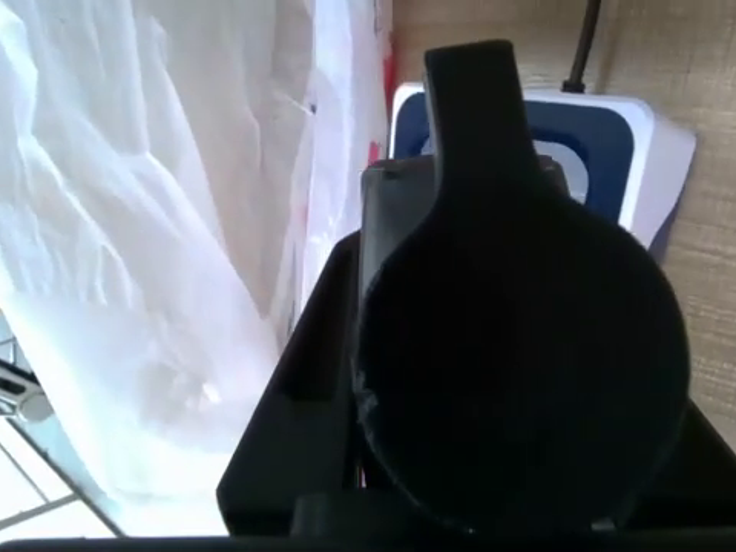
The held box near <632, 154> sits 0.130 m from the camera.
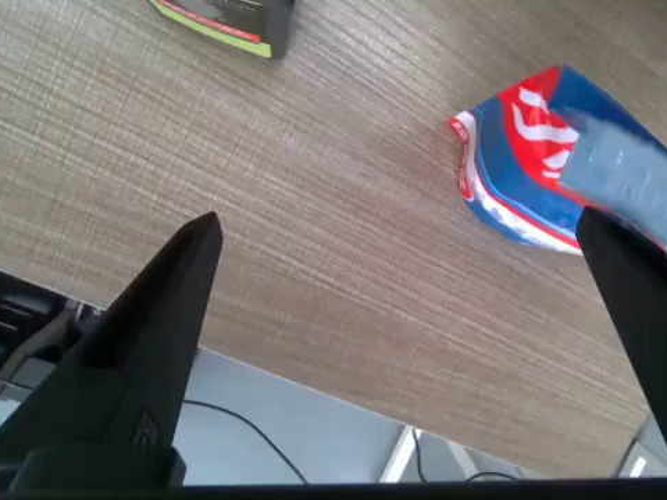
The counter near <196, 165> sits 0.230 m from the camera.
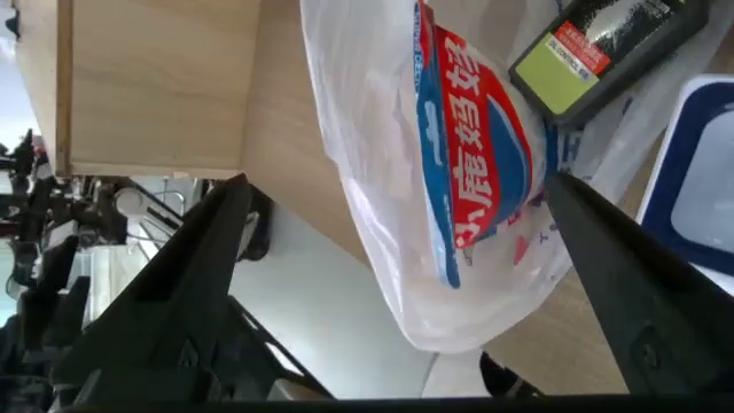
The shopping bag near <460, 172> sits 0.215 m from the camera.
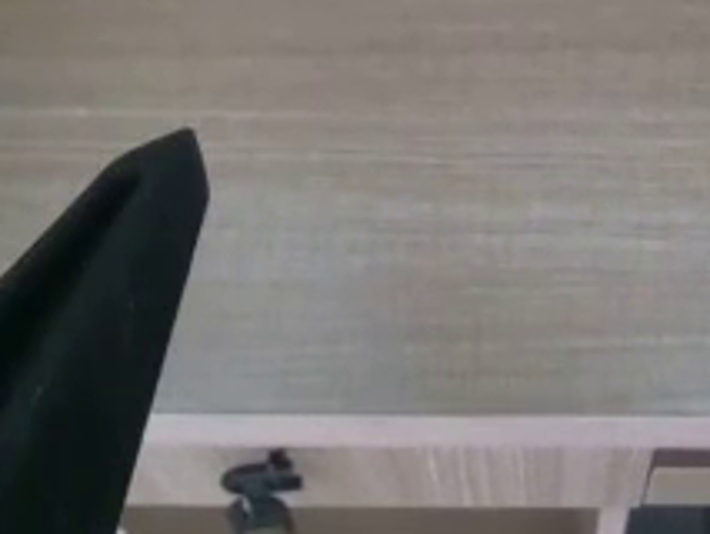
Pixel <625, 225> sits 0.388 m from the camera.
